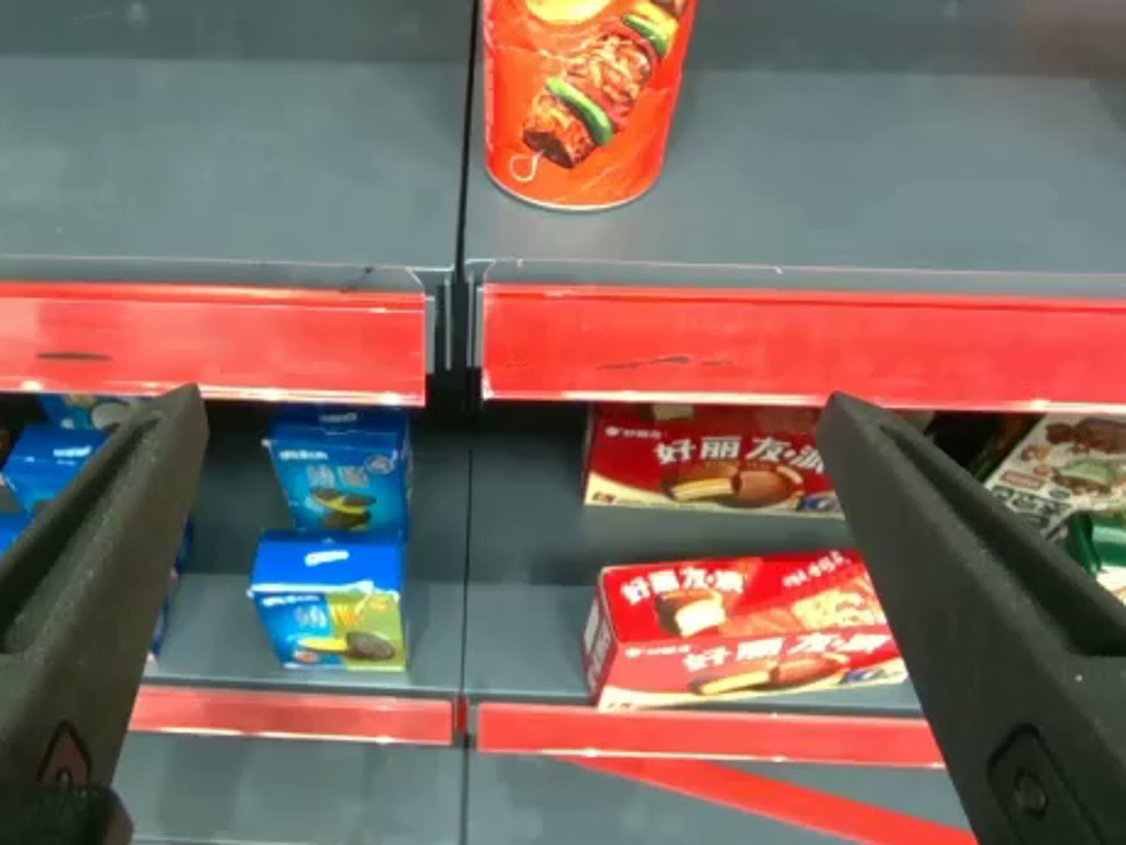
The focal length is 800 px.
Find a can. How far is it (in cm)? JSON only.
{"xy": [587, 57], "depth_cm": 23.2}
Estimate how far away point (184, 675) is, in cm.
52.9
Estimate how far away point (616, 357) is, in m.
0.26
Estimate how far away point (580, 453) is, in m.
0.64
